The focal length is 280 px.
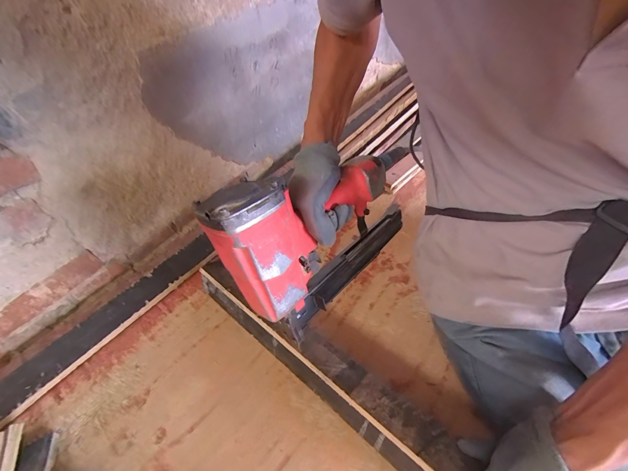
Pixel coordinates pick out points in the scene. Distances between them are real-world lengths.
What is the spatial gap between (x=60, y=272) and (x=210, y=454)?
17.23 inches

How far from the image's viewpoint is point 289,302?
31.6 cm

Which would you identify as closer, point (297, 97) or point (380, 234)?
point (380, 234)

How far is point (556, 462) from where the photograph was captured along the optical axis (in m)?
0.228

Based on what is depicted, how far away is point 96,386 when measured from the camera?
0.455 m

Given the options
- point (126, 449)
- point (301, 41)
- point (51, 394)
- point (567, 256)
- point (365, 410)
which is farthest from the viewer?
point (301, 41)

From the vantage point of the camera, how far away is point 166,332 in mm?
500

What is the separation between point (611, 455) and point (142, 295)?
66.0 cm

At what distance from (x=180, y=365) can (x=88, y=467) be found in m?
0.158

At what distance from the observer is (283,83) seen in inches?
30.50

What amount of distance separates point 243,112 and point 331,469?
731 millimetres

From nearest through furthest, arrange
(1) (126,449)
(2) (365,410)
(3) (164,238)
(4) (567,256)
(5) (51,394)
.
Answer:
1. (4) (567,256)
2. (2) (365,410)
3. (1) (126,449)
4. (5) (51,394)
5. (3) (164,238)

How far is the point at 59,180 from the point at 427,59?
0.587 metres

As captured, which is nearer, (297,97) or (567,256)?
(567,256)

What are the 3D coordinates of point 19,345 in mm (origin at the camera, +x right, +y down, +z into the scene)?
(-556, 207, 528)

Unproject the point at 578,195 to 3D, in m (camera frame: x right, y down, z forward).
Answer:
(0.250, -0.038, 0.264)

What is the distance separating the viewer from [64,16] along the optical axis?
0.396m

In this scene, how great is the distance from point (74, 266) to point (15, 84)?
31.9cm

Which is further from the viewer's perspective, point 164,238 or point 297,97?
point 297,97

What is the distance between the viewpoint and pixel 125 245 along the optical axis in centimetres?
61.6

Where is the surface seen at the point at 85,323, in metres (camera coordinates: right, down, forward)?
(-0.415, 0.159, 0.508)

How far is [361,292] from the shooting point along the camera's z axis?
0.530m

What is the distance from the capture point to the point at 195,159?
0.652 meters
